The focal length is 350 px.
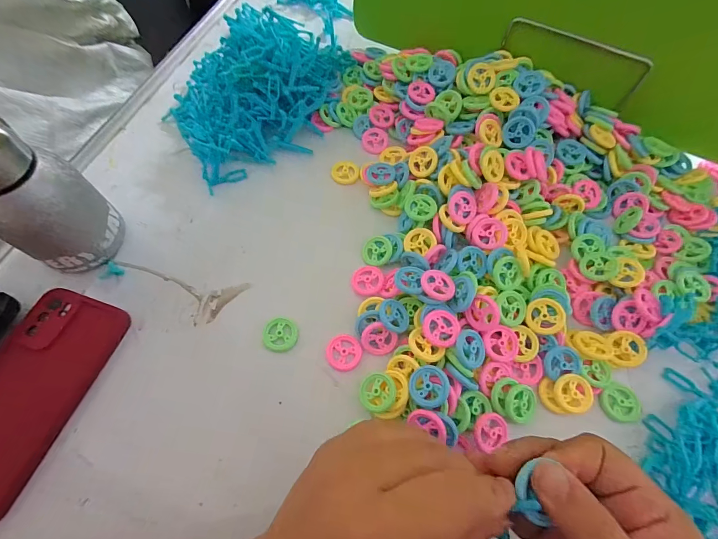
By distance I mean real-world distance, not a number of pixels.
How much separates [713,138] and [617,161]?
361 mm

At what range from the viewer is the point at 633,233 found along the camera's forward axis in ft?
1.148

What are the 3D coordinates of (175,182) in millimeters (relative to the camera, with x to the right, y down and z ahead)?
(-192, -91, 368)

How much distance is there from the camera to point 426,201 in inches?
13.07

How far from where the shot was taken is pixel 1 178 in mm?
234

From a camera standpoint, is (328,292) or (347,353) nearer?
(347,353)

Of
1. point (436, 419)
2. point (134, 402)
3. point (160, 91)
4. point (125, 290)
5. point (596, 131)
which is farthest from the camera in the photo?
point (160, 91)

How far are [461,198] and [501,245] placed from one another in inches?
2.23

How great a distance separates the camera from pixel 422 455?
0.547 ft

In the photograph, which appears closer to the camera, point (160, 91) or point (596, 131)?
point (596, 131)

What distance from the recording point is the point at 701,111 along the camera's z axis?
0.571 meters

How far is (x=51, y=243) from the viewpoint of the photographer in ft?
0.920

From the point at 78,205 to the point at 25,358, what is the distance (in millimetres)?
126

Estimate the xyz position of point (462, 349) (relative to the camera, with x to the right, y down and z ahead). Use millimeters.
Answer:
(80, 62, 272)

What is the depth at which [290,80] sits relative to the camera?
371mm

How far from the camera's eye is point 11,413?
260 millimetres

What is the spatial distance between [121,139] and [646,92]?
85.8cm

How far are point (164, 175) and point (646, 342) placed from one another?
1.573 feet

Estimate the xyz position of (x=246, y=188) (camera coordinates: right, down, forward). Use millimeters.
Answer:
(-120, -87, 376)

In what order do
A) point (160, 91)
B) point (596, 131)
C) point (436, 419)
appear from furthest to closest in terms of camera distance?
point (160, 91) → point (596, 131) → point (436, 419)

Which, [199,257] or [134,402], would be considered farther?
[199,257]

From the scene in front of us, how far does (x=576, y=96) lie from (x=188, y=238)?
1.464 ft

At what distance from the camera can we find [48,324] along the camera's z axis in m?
0.284
